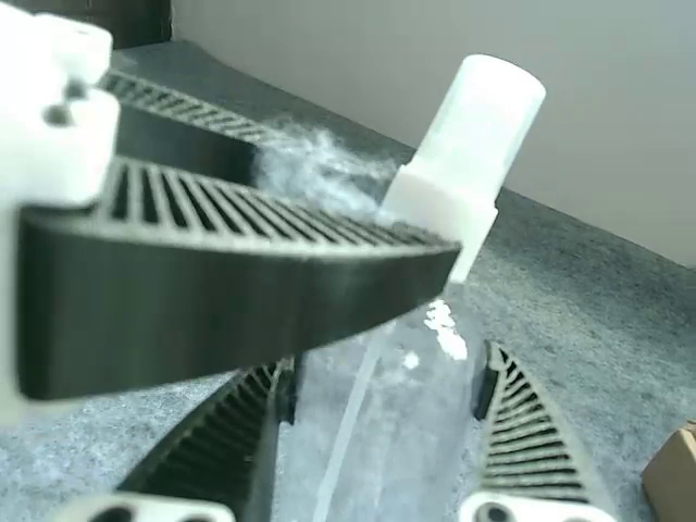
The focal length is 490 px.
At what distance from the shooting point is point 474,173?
0.324 feet

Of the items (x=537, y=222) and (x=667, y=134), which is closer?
(x=667, y=134)

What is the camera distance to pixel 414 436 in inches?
4.17

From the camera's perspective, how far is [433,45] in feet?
1.508

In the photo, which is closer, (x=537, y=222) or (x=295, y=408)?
(x=295, y=408)

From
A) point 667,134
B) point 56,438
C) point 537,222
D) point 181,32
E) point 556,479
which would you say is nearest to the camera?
point 556,479

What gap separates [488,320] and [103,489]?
22.7 centimetres

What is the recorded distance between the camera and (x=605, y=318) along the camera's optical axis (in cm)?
33.7

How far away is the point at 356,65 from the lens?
518mm

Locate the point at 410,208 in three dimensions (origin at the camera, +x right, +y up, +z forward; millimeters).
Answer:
(10, 11, 101)

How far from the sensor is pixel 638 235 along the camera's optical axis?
1.375 ft

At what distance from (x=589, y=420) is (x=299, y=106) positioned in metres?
0.442

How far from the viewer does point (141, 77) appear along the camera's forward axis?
0.553 m

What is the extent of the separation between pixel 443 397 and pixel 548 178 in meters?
0.386

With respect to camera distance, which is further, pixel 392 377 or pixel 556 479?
pixel 392 377

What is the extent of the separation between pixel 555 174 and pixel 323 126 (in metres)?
0.240

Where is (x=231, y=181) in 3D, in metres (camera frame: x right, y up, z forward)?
(-0.027, 0.017, 0.101)

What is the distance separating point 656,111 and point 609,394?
230 mm

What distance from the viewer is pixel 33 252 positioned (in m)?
0.043

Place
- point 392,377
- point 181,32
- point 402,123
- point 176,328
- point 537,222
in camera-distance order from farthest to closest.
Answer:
point 181,32
point 402,123
point 537,222
point 392,377
point 176,328

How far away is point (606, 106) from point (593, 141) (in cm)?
3.0

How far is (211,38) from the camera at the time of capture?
0.628m

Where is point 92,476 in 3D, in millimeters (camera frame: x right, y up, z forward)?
(-109, -88, 201)
